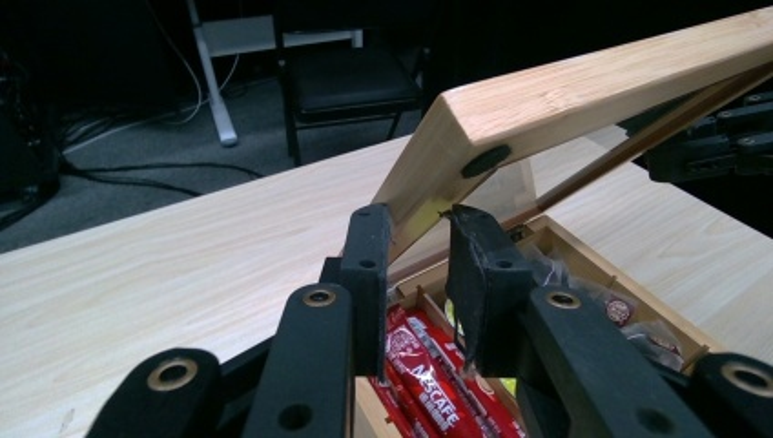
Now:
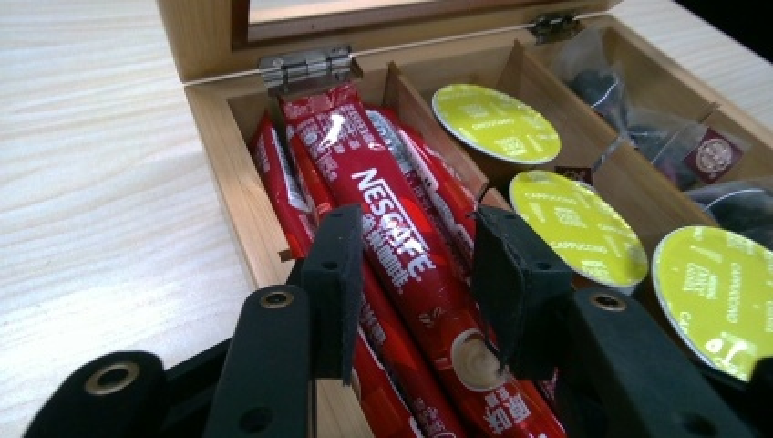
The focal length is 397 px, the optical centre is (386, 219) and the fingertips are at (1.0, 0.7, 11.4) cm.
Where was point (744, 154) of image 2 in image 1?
[635, 308]
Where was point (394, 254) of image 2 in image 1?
[439, 413]
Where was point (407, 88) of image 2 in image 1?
[429, 301]
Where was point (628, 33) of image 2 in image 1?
[556, 228]
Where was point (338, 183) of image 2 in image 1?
[405, 375]
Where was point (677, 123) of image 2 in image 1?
[595, 288]
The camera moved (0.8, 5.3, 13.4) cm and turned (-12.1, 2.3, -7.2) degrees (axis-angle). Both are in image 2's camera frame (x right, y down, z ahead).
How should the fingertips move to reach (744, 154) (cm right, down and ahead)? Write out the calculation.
Same point in image 1: (635, 308)
Lens distortion: small
Corrected for the turn = (635, 308) rotated by (12.1, -2.3, 7.2) degrees = (599, 250)
Parallax in x = 599 − 744 = -145 px
Pixels from centre = 599 − 386 = 213 px
Depth = (focal length × move right − pixels from centre × move ahead) ÷ parallax = (397 × 0.8 − 213 × 13.4) ÷ (-145) = (317.6 − 2854.2) ÷ (-145) = -2536.6 ÷ (-145) = 17.5 cm
Right of the camera ≈ 16.0 cm
Down from the camera ≈ -2.9 cm
Offset = (right, down, depth) − fingertips = (16.0, -2.9, 17.5) − (1.0, 0.7, 11.4) = (15.0, -3.6, 6.1) cm
Would closing now pinch that exact spot? no
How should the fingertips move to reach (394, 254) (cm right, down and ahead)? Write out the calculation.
Same point in image 1: (439, 413)
Lens distortion: small
Corrected for the turn = (439, 413) rotated by (12.1, -2.3, 7.2) degrees = (402, 321)
Parallax in y = 321 − 254 = 67 px
Pixels from centre = 321 − 219 = 102 px
Depth = (focal length × move down − pixels from centre × move ahead) ÷ parallax = (397 × 5.3 − 102 × 13.4) ÷ 67 = (2104.1 − 1366.8) ÷ 67 = 737.3 ÷ 67 = 11.0 cm
Right of the camera = (x − centre x) × depth ÷ focal length = (394 − 386) × 11.0 ÷ 397 = 0.2 cm
Down from the camera = (y − centre y) × depth ÷ focal length = (254 − 219) × 11.0 ÷ 397 = 1.0 cm
Offset = (right, down, depth) − fingertips = (0.2, 1.0, 11.0) − (1.0, 0.7, 11.4) = (-0.8, 0.3, -0.4) cm
Would closing now pinch that exact spot? yes
